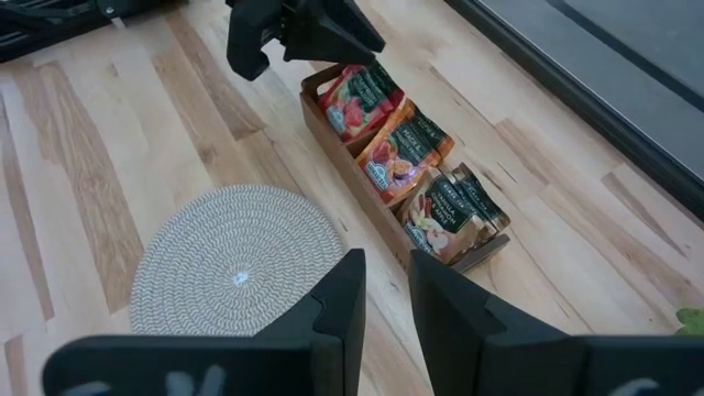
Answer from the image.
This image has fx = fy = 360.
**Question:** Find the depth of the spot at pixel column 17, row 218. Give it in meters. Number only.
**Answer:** 0.367

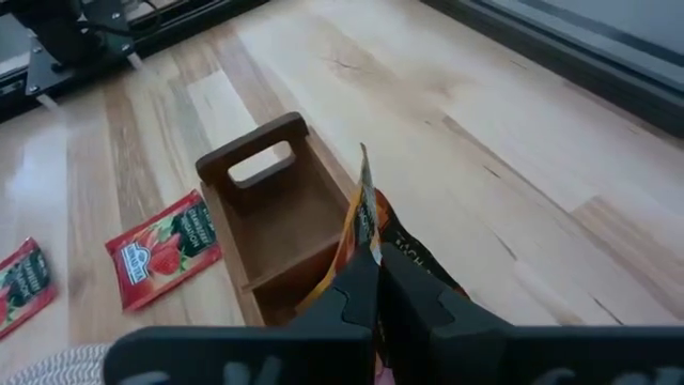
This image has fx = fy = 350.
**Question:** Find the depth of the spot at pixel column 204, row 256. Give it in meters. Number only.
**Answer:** 0.234

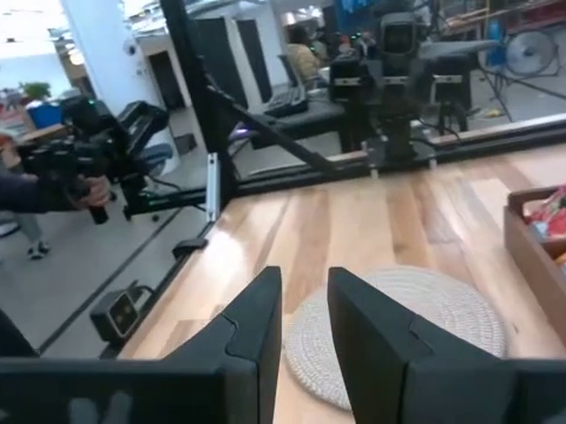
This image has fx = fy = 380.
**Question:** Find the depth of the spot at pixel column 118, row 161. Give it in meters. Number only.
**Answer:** 0.826

